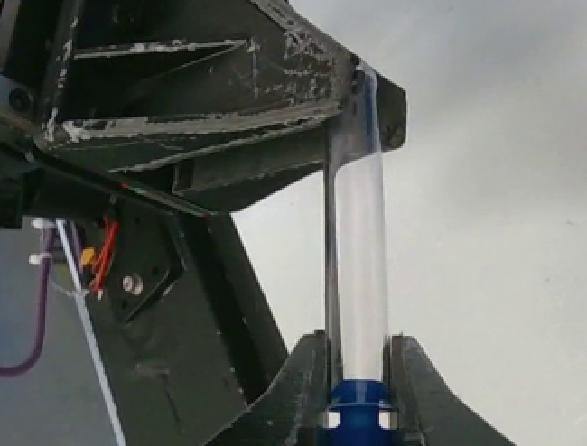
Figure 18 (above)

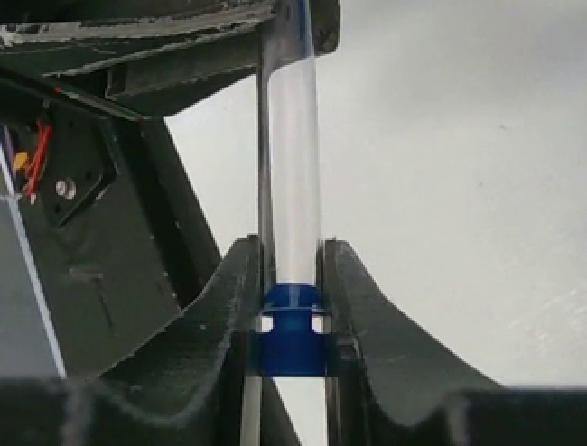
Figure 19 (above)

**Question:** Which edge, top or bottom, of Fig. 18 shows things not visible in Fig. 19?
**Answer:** Top.

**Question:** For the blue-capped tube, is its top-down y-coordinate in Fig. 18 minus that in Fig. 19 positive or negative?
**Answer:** Positive.

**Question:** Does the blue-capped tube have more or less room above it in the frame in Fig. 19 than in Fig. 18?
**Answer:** Less.

